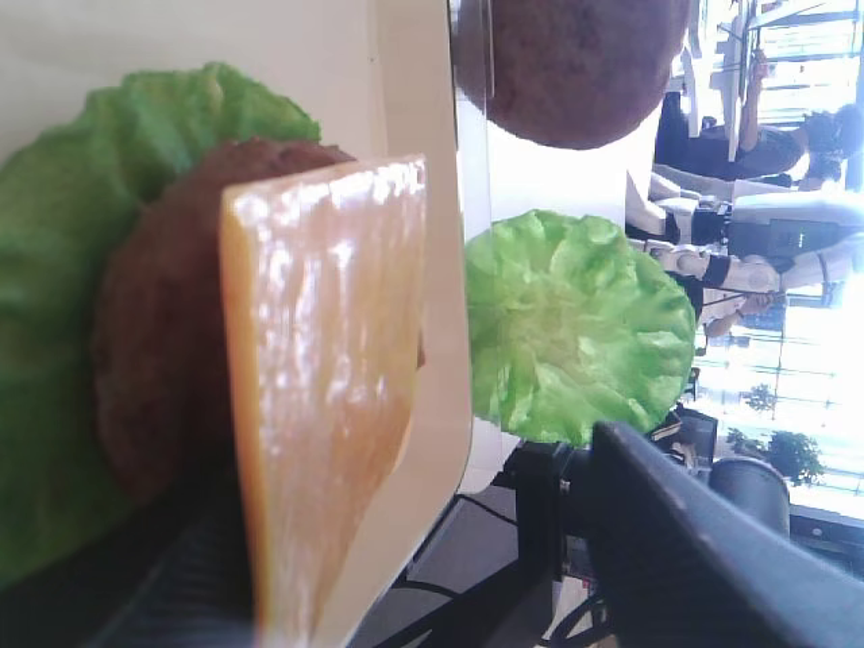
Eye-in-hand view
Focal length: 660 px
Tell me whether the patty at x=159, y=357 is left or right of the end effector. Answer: Left, that's it.
